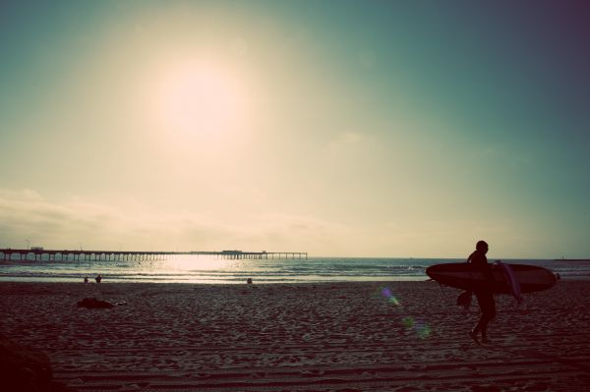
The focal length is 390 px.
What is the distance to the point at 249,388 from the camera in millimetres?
5457

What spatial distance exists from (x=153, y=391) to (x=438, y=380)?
406cm

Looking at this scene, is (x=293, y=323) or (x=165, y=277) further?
(x=165, y=277)

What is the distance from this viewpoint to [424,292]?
78.0 feet

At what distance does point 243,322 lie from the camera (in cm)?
1169

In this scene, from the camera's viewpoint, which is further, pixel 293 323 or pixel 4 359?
pixel 293 323

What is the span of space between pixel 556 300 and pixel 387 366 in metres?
16.9

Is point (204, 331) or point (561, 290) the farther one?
point (561, 290)

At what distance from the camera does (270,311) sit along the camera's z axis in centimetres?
1428

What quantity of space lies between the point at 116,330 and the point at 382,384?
7613mm

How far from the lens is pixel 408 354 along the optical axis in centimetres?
753

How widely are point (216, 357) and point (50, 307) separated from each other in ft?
37.2

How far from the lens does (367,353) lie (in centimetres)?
764

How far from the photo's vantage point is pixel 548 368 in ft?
21.0

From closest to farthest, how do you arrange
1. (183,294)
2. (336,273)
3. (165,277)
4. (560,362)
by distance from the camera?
(560,362), (183,294), (165,277), (336,273)

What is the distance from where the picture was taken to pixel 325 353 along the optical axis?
765 centimetres

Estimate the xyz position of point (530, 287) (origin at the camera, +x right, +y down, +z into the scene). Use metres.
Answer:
(5.91, 2.30, 9.77)

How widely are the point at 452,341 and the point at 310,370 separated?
4.13 meters

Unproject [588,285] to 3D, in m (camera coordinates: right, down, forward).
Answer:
(23.84, 7.27, 31.59)

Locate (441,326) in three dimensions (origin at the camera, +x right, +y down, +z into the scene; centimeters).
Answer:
(410, 367, 1093)

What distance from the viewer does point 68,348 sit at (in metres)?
8.09

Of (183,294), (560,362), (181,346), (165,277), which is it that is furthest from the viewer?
(165,277)

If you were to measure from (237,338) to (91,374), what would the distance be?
3.69 meters
